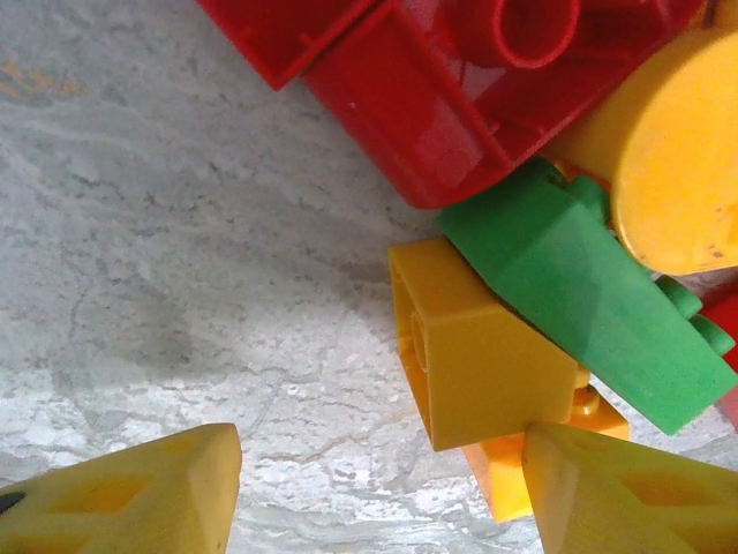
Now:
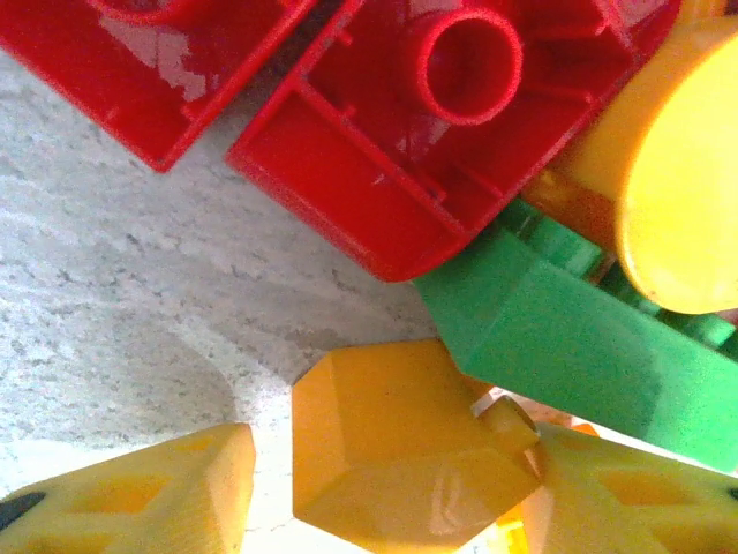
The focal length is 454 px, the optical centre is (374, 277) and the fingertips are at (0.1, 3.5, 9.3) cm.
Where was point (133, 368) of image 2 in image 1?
[200, 291]
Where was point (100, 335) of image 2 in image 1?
[175, 258]
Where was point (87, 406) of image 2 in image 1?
[156, 327]
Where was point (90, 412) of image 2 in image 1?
[158, 333]
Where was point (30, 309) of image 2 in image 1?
[116, 230]
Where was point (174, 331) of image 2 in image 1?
[241, 257]
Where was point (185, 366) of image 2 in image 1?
[247, 292]
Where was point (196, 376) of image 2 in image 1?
[256, 302]
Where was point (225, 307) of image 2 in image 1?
[289, 237]
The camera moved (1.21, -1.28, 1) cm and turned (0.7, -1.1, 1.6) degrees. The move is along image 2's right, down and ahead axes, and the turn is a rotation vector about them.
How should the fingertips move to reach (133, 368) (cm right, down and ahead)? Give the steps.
In image 1: (200, 291)
Lens distortion: small
Corrected for the turn = (200, 291) rotated by (-0.7, 1.1, -1.6) degrees = (210, 301)
Disparity in x = 210 − 133 = 77 px
Pixels from centre = 210 − 374 = -164 px
Depth = (focal length × move right − pixels from centre × move ahead) / disparity = (454 × 1.21 − (-164) × 1) / 77 = (549.34 − (-164)) / 77 = 713.34 / 77 = 9.3 cm
Right of the camera = (x − centre x) × depth / focal length = (133 − 374) × 9.3 / 454 = -4.9 cm
Down from the camera = (y − centre y) × depth / focal length = (368 − 277) × 9.3 / 454 = 1.9 cm
Offset = (right, down, depth) − fingertips = (-4.9, 1.9, 9.3) − (0.1, 3.5, 9.3) = (-5.0, -1.6, 0.0) cm
Between the fingers? no
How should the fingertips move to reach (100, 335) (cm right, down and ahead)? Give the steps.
In image 1: (175, 258)
Lens distortion: small
Corrected for the turn = (175, 258) rotated by (-0.7, 1.1, -1.6) degrees = (185, 269)
Disparity in x = 185 − 100 = 85 px
Pixels from centre = 185 − 374 = -189 px
Depth = (focal length × move right − pixels from centre × move ahead) / disparity = (454 × 1.21 − (-189) × 1) / 85 = (549.34 − (-189)) / 85 = 738.34 / 85 = 8.7 cm
Right of the camera = (x − centre x) × depth / focal length = (100 − 374) × 8.7 / 454 = -5.3 cm
Down from the camera = (y − centre y) × depth / focal length = (335 − 277) × 8.7 / 454 = 1.1 cm
Offset = (right, down, depth) − fingertips = (-5.3, 1.1, 8.7) − (0.1, 3.5, 9.3) = (-5.4, -2.4, -0.6) cm
Between the fingers? no
